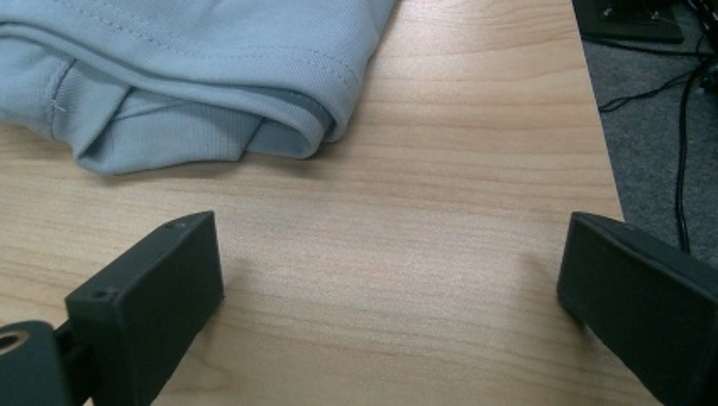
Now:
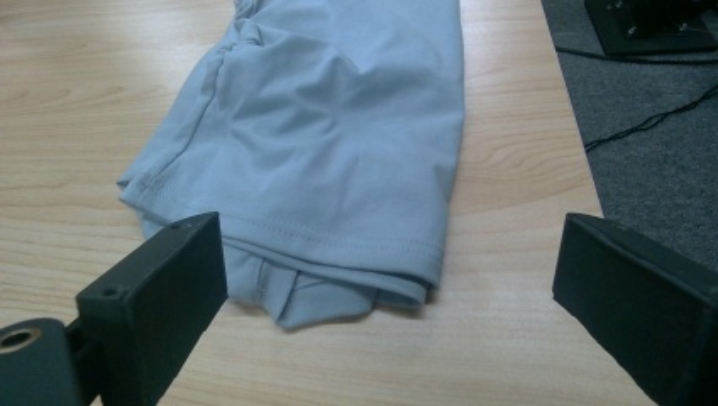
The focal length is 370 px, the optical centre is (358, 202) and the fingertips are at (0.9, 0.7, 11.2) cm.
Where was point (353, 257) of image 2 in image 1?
[214, 68]
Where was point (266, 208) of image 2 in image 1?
out of view
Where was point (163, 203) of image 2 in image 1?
out of view
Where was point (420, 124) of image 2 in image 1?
out of view
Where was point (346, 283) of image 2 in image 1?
[200, 108]
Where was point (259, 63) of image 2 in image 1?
out of view
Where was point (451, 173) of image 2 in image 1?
[389, 0]
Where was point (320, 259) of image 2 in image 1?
[163, 68]
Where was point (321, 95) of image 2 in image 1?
out of view
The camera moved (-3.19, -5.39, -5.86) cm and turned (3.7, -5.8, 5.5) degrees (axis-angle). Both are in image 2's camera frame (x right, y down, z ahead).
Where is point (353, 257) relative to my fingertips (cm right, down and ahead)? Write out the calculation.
Same point in image 1: (214, 68)
Lens distortion: small
Without the rotation = (214, 68) rotated by (-3.7, 5.8, -5.5) degrees = (248, 110)
Disparity in y = 110 − 257 = -147 px
Pixels from centre = 110 − 202 = -92 px
Depth = (focal length × move down − pixels from centre × move ahead) / disparity = (370 × (-5.39) − (-92) × (-5.86)) / (-147) = (-1994.3 − 539.12) / (-147) = -2533.42 / (-147) = 17.2 cm
Right of the camera = (x − centre x) × depth / focal length = (353 − 358) × 17.2 / 370 = -0.2 cm
Down from the camera = (y − centre y) × depth / focal length = (257 − 202) × 17.2 / 370 = 2.6 cm
From the fingertips = (right, down, depth) − fingertips = (-0.2, 2.6, 17.2) − (0.9, 0.7, 11.2) = (-1.1, 1.9, 6.0) cm
Is that point where the fingertips would close? no
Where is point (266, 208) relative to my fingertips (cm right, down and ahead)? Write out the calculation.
Same point in image 1: out of view, so can't triangulate
Depth by eye ≈ 18.3 cm
Right of the camera = (x − centre x) × depth / focal length = (266 − 358) × 18.3 / 370 = -4.6 cm
Down from the camera = (y − centre y) × depth / focal length = (208 − 202) × 18.3 / 370 = 0.3 cm
From the fingertips = (right, down, depth) − fingertips = (-4.6, 0.3, 18.3) − (0.9, 0.7, 11.2) = (-5.5, -0.4, 7.1) cm
Is that point where the fingertips would close? no
